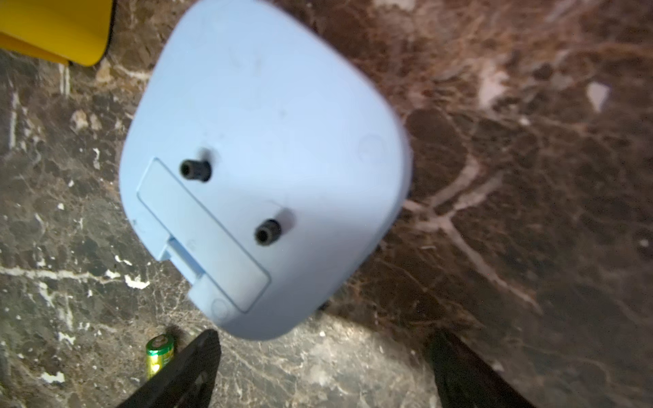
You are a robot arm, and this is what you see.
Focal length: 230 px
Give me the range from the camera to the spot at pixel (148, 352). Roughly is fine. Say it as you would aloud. thirteen centimetres
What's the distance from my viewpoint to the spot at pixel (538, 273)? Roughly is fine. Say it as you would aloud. eight centimetres
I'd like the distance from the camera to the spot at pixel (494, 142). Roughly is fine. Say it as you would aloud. eight centimetres
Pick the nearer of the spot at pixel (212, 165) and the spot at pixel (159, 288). the spot at pixel (212, 165)
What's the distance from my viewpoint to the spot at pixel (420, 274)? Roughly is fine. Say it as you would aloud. ten centimetres
